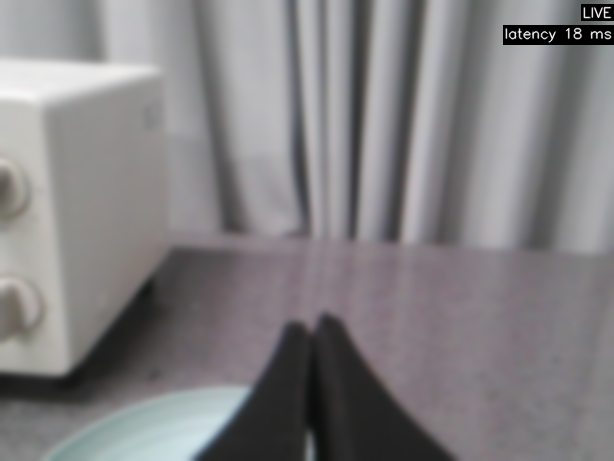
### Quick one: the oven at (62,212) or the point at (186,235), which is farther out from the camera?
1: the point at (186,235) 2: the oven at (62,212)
1

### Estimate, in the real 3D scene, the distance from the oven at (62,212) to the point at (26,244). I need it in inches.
1.1 inches.

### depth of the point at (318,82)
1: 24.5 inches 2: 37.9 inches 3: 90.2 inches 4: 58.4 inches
1

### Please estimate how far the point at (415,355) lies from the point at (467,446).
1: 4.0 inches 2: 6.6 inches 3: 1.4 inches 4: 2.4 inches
1

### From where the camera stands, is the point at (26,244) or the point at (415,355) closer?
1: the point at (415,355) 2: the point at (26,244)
2

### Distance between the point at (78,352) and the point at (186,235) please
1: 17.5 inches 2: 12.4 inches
2

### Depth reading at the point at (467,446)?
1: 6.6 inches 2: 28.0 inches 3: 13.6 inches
3

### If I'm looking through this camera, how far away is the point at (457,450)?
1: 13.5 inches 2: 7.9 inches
1

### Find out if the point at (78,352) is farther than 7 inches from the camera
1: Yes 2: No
1

